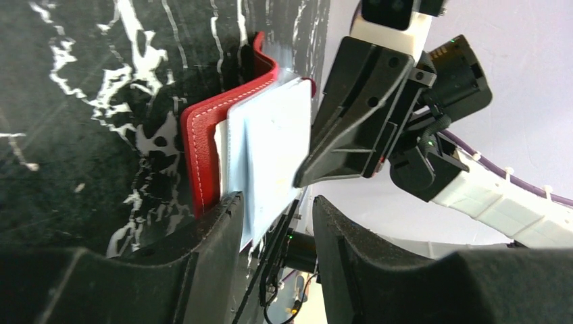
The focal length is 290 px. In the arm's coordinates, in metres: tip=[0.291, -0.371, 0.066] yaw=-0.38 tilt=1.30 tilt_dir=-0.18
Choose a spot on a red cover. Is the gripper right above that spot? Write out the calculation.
Red cover: pixel (203, 115)
Going straight down, the gripper lands at: (255, 195)
Offset right in the picture ≈ -0.009 m
Offset up in the picture ≈ 0.050 m
Picture right, in the arm's axes = (cos(yaw), sin(yaw)) = (cos(-0.38), sin(-0.38)) = (0.929, -0.371)
Picture up, in the arm's axes = (-sin(yaw), cos(yaw)) = (0.371, 0.929)
Move = offset right × picture right + offset up × picture up = -0.009 × (0.929, -0.371) + 0.050 × (0.371, 0.929) = (0.010, 0.050) m
Target = tip + move = (0.291, -0.371) + (0.010, 0.050) = (0.301, -0.321) m
Length of the move = √(0.010² + 0.050²) = 0.051 m
Lined up (within 0.02 m)? 0.051 ≥ 0.02, so no
